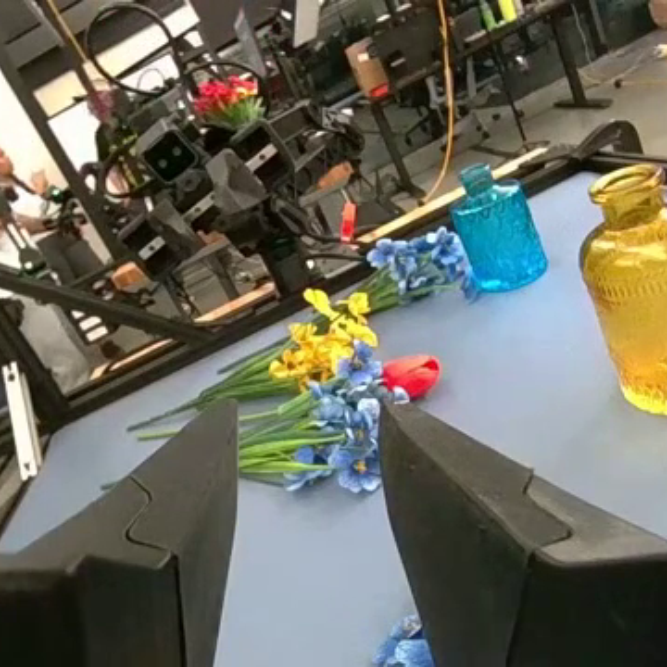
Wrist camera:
If the camera fired its flash, would the yellow vase located at x=653, y=251 catch more of that light than the red tulip located at x=414, y=371?
=> Yes.
Moving your eyes downward from the top of the picture, which do you hit first: the yellow vase located at x=653, y=251 or the red tulip located at x=414, y=371?
=> The yellow vase.
If the yellow vase located at x=653, y=251 is going to bump into the red tulip located at x=414, y=371 by moving sideways, it has to move which way in the picture, right or left?
=> Left.
Taking horizontal pixel position as a number rising toward the right, does the red tulip located at x=414, y=371 score lower than the yellow vase located at x=653, y=251?
=> Yes.
